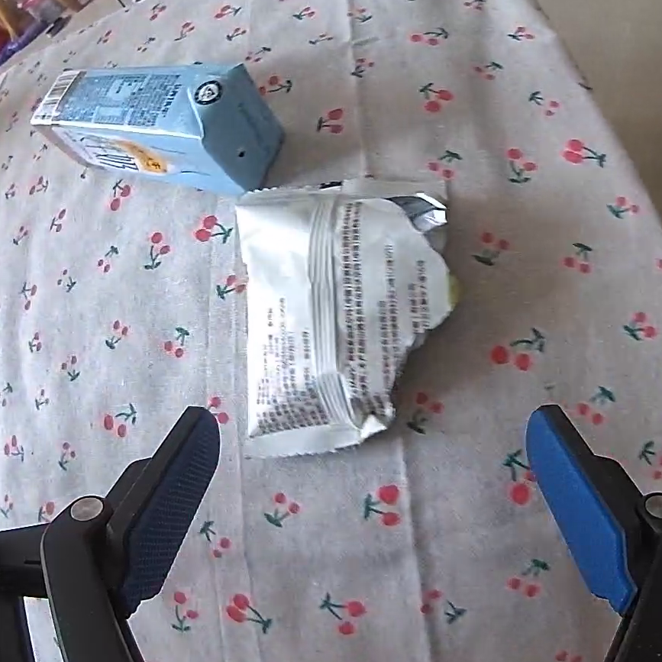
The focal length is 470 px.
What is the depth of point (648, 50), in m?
0.554
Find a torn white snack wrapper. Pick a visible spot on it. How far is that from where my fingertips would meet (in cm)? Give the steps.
Where the fingertips would meet: at (378, 418), depth ≈ 12.9 cm
Torn white snack wrapper: at (347, 272), depth ≈ 14.5 cm
Ahead = object depth - fingertip depth = 14.5 - 12.9 = 1.6 cm
Right of the fingertips ≈ -0.9 cm
Down from the fingertips ≈ -4.1 cm
Straight-line distance = sqrt(ahead^2 + right^2 + down^2) = sqrt(1.6^2 + (-0.9)^2 + (-4.1)^2) = 4.5 cm
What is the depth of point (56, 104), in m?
0.168
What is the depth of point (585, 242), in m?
0.161
